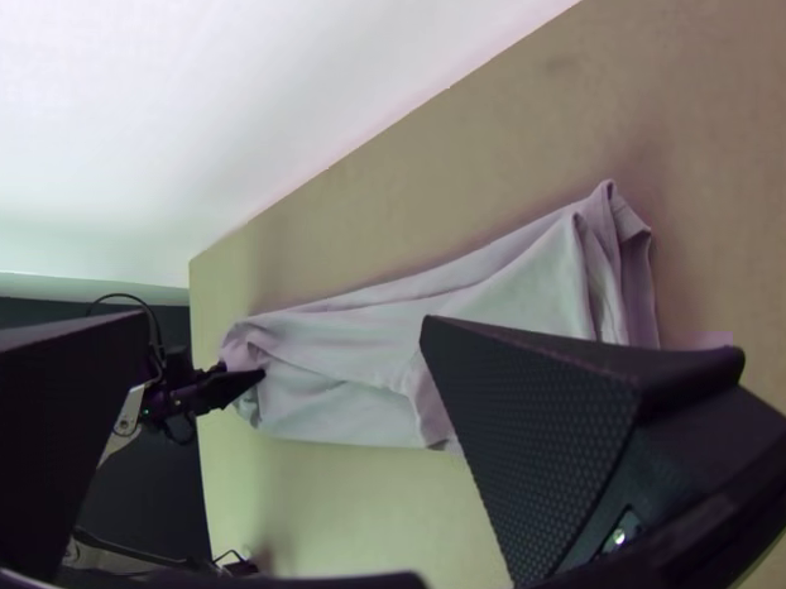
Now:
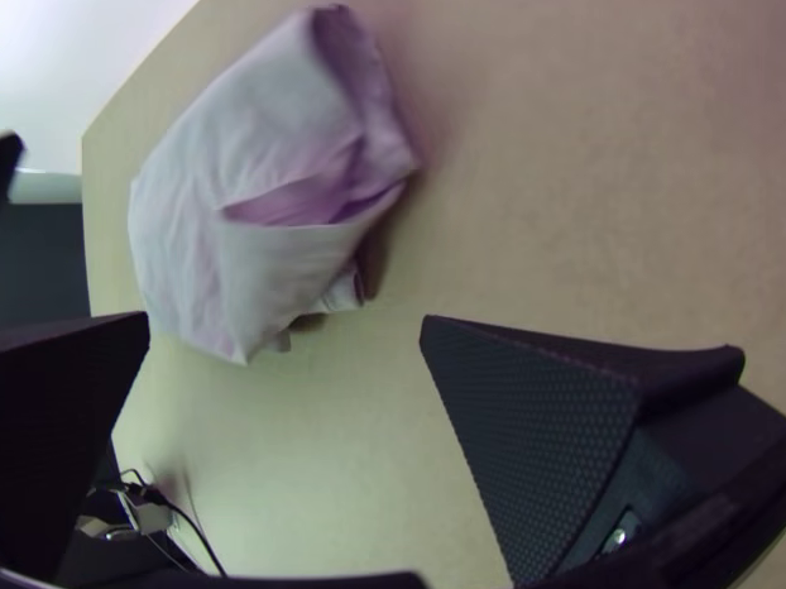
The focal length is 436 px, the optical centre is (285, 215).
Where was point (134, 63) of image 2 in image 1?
[246, 212]
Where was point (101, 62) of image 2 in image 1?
[217, 210]
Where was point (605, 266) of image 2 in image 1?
hidden
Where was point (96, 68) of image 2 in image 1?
[212, 214]
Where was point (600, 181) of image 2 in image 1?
hidden
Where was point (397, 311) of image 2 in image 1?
hidden
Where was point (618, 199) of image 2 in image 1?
hidden
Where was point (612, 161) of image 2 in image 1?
hidden
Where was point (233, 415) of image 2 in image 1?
[341, 502]
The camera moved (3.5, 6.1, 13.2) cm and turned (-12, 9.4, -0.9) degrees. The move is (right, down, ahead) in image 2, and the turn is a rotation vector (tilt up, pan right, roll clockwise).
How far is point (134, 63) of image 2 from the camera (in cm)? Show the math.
In image 1: (246, 212)
Lens distortion: too large to triangulate
Estimated depth ≈ 59.5 cm
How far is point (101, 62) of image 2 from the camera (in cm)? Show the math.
In image 1: (217, 210)
Lens distortion: too large to triangulate
Estimated depth ≈ 57.5 cm
